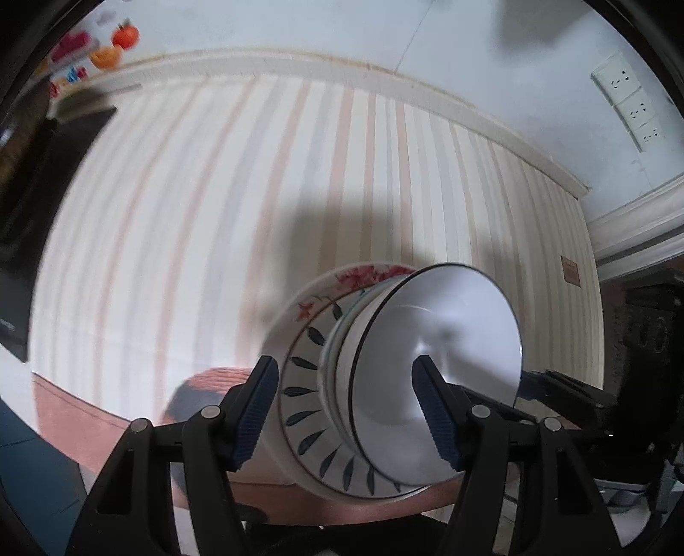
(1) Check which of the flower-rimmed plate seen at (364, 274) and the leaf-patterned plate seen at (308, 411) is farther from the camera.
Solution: The flower-rimmed plate
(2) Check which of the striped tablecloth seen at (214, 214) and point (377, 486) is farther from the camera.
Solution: The striped tablecloth seen at (214, 214)
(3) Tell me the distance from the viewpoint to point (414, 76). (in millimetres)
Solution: Approximately 298 millimetres
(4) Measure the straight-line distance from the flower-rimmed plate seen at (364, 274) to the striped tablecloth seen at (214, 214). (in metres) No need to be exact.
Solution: Approximately 0.16 metres
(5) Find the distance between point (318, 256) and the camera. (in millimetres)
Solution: Approximately 244 millimetres
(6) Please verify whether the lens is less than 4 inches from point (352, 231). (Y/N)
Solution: N
